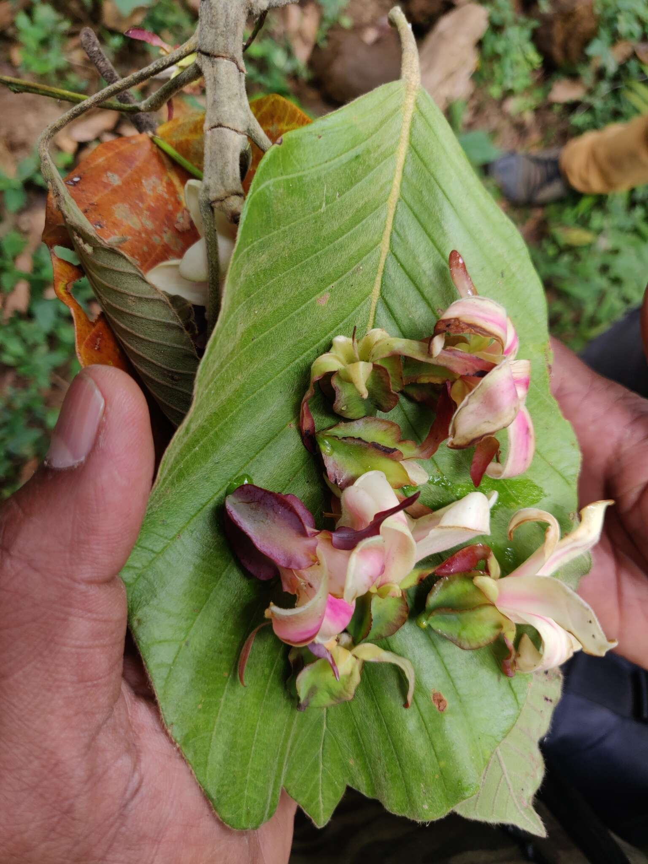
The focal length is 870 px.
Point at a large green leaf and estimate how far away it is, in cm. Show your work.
Pixel: (244, 412)
Edge pixels: (298, 799), (407, 67)
Apparent span = sqrt((407 - 298)**2 + (799 - 67)**2) = 740 px
Actual span ~ 18.0 cm
Depth = focal length * actual span / apparent span = 870 * 18.0 / 740 = 21.2 cm
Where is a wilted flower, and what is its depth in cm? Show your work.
Pixel: (342, 554)
Edge pixels: (249, 569), (487, 528)
Apparent span = sqrt((487 - 249)**2 + (569 - 528)**2) = 242 px
Actual span ~ 5.4 cm
Depth = focal length * actual span / apparent span = 870 * 5.4 / 242 = 19.4 cm
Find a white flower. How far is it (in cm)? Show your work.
Pixel: (195, 256)
Edge pixels: (181, 296), (201, 184)
Apparent span = sqrt((201 - 181)**2 + (296 - 184)**2) = 114 px
Actual span ~ 2.9 cm
Depth = focal length * actual span / apparent span = 870 * 2.9 / 114 = 22.1 cm
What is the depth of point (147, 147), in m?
0.23
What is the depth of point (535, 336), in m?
0.23
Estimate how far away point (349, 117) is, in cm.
20.7
